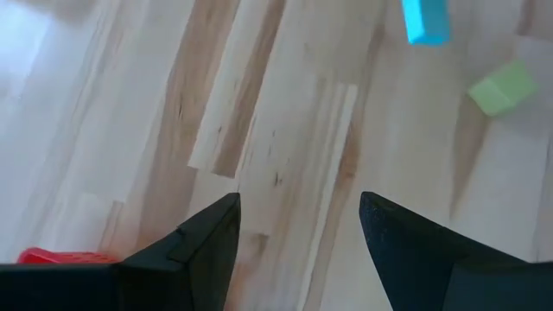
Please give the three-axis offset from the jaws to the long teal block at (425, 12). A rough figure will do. right 0.10 meters, then up 0.09 meters, then forward 0.13 meters
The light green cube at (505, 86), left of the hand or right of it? right
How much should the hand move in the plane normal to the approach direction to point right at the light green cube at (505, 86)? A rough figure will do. right 0.18 meters, then up 0.03 meters
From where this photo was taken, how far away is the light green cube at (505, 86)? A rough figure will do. 0.23 meters
